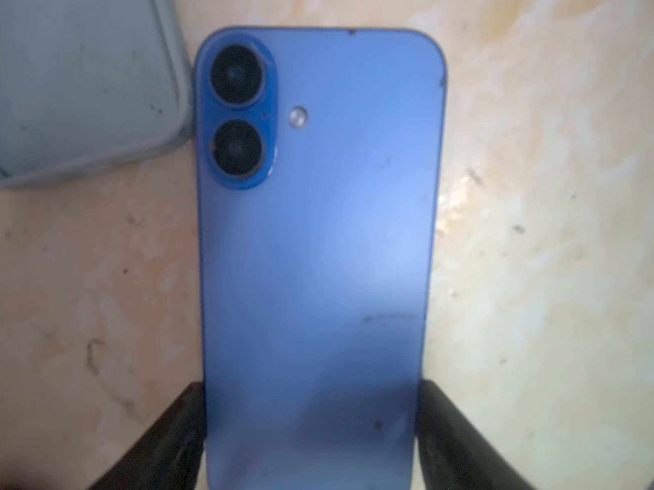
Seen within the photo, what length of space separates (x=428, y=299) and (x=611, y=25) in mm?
89

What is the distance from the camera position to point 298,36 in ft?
0.239

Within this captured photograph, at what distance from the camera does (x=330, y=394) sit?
0.291ft

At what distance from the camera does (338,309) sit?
0.280 feet

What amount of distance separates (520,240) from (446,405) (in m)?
0.053

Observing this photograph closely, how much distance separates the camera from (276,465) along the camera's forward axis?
0.295ft

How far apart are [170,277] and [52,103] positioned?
0.201 feet

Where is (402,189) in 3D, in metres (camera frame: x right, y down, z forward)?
(0.021, -0.015, 0.081)

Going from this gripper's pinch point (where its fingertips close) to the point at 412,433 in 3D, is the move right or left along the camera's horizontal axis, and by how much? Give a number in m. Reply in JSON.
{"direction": "right", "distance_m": 0.034}

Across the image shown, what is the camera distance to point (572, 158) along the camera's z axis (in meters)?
0.088

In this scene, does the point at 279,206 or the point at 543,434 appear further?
the point at 543,434

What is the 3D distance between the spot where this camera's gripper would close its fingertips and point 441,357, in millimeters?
48

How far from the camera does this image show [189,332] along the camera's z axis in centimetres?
9.3

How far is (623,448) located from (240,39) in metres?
0.177

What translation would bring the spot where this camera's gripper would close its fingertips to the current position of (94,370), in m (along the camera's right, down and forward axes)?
(-0.077, -0.008, 0.000)

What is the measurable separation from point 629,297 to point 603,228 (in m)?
0.024

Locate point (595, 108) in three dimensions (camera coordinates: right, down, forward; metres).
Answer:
(0.079, -0.038, 0.086)

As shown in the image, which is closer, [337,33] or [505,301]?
[337,33]

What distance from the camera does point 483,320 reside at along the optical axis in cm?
9.6

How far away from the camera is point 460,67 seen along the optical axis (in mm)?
83

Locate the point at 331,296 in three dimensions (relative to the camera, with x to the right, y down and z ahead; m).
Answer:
(0.001, 0.015, 0.084)

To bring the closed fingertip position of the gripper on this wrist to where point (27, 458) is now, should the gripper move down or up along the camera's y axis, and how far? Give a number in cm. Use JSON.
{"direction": "down", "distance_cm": 2.6}

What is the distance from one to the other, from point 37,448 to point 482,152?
0.611 ft

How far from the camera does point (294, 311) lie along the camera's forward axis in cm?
8.5
